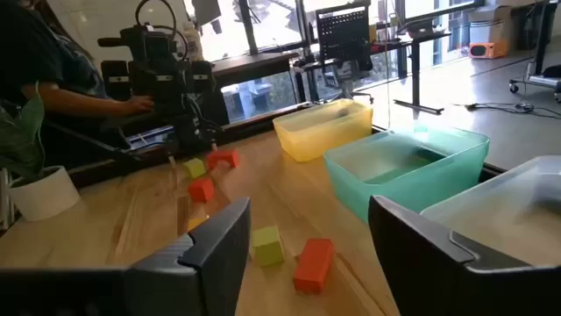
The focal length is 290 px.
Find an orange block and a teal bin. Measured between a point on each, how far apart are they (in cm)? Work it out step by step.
Orange block: pixel (316, 257), depth ≈ 30.5 cm
Teal bin: pixel (429, 172), depth ≈ 33.0 cm
Difference in the image plane ≈ 16.2 cm
Depth difference = 33.0 - 30.5 = 2.5 cm
Straight-line distance = √(difference in the image plane² + depth difference²) = √(16.2² + 2.5²) = 16.4 cm
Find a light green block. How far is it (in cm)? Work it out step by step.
Location: (267, 246)
Edge pixels: (262, 228), (271, 264)
Size in pixels = √((271 - 262)² + (264 - 228)²) = 37 px
True size ≈ 4.2 cm
Depth = focal length · true size / size in pixels = 290 · 4.2 / 37 = 32.9 cm
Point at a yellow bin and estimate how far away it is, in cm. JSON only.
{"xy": [318, 128], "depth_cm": 53.0}
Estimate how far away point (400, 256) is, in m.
0.082
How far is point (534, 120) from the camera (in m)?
2.524
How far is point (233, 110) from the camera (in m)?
1.338
